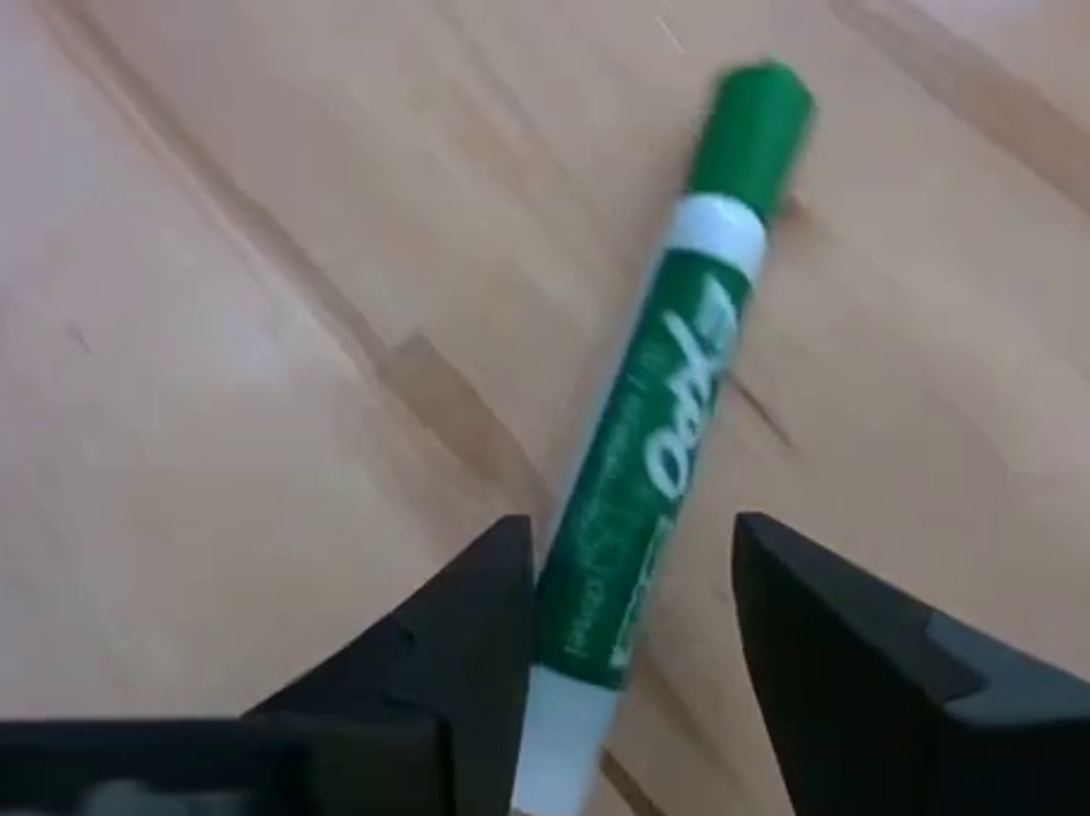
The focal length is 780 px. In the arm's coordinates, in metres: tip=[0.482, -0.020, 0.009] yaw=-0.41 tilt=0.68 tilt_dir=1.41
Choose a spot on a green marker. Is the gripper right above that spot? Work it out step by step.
Green marker: pixel (646, 486)
Where the gripper would land: (649, 554)
Error right in the picture ~ 0.000 m
Error up in the picture ~ 0.009 m
Picture right, in the arm's axes = (cos(yaw), sin(yaw)) = (cos(-0.41), sin(-0.41)) = (0.917, -0.399)
Picture up, in the arm's axes = (-sin(yaw), cos(yaw)) = (0.399, 0.917)
Move = error right * picture right + error up * picture up = 0.000 * (0.917, -0.399) + 0.009 * (0.399, 0.917) = (0.004, 0.008) m
New position = tip + move = (0.482, -0.020) + (0.004, 0.008) = (0.486, -0.012) m
Distance to move = sqrt(0.004**2 + 0.008**2) = 0.009 m
Lined up (within 0.02 m)? 0.009 < 0.02, so yes
